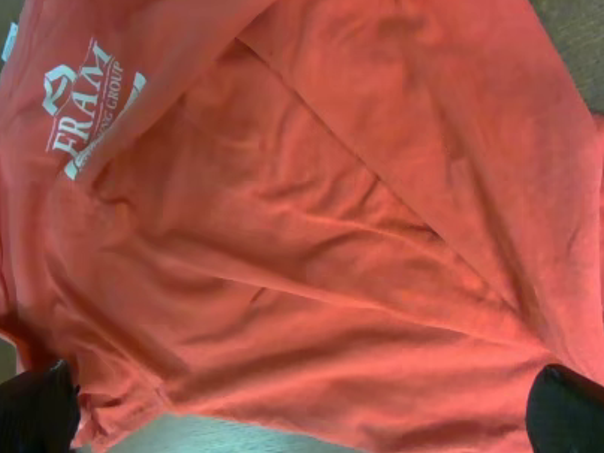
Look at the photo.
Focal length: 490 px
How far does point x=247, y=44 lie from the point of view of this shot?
About 316 mm
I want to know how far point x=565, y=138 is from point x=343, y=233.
About 137 mm
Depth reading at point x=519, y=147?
About 262 mm
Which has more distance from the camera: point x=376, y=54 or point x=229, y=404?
Point x=229, y=404
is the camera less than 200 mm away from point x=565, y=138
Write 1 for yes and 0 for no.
0
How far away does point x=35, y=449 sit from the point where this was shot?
About 83 mm
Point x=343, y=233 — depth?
About 312 mm
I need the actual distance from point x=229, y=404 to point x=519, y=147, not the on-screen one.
About 269 mm
